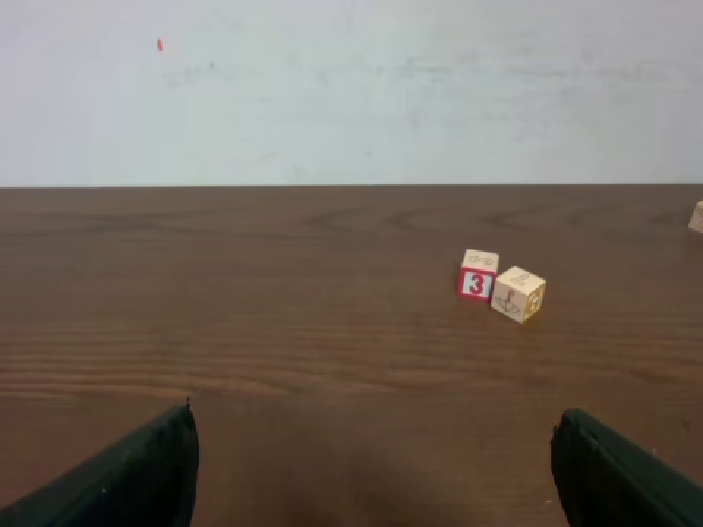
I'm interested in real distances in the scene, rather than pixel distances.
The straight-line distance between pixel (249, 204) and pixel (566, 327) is 15.0 inches.
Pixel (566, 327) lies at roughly 14.6 inches from the camera.
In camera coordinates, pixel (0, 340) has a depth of 14.8 inches.
